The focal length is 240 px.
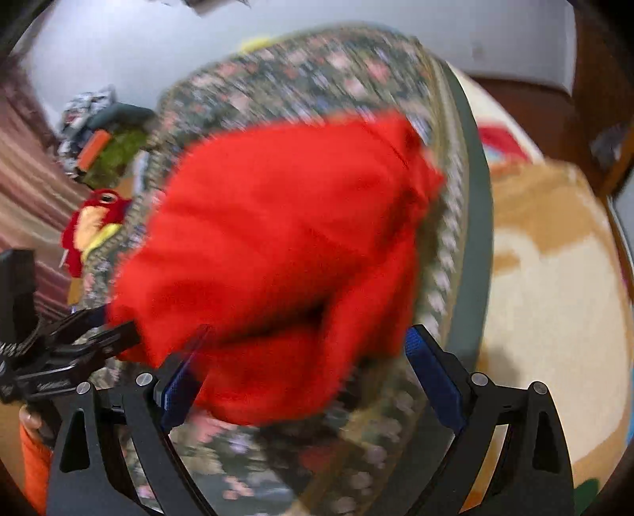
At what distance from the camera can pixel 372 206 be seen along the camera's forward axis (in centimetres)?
12.3

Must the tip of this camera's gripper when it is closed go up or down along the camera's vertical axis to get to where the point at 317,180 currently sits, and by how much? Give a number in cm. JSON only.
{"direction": "up", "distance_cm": 8.2}

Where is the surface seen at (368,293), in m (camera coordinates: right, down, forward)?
(0.031, 0.016, 0.123)

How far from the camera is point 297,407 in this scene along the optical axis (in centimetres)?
11.0

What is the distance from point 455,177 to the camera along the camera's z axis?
189 mm

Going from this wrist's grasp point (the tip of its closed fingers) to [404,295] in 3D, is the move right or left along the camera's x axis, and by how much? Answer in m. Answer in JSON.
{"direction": "right", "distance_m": 0.054}

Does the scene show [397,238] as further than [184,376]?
Yes

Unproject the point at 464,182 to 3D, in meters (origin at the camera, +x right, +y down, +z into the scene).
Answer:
(0.143, -0.073, 0.183)

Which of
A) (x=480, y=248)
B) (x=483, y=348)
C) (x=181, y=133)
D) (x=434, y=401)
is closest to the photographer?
(x=434, y=401)

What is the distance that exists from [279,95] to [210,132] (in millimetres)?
194

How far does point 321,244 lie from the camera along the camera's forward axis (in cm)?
12.3

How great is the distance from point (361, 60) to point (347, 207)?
15.62 inches

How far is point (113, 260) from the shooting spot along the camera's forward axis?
0.40 m

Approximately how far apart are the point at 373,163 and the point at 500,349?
0.479 feet

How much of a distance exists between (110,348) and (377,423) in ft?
0.58

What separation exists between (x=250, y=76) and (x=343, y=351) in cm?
61.7

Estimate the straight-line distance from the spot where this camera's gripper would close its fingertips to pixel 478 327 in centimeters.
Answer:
11.2

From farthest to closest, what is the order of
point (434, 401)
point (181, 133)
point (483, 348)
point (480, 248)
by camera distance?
1. point (181, 133)
2. point (480, 248)
3. point (483, 348)
4. point (434, 401)

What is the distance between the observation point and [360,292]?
12.4cm

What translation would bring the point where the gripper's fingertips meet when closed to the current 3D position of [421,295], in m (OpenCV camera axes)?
(0.078, -0.013, 0.029)

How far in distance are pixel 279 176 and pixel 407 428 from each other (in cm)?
16.8

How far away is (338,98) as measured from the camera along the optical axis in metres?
0.33

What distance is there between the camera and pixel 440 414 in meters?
0.07

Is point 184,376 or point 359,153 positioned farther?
point 359,153

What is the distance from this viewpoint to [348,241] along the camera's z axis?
0.408 feet

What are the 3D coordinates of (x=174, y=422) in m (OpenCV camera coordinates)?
(-0.045, 0.053, 0.059)

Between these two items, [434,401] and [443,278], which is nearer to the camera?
[434,401]
